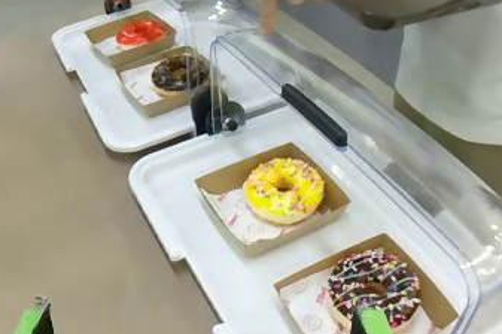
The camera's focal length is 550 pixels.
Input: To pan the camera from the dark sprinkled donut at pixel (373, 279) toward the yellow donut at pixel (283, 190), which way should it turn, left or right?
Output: left
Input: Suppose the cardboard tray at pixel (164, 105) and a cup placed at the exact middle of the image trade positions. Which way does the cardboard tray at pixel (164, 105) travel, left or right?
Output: right
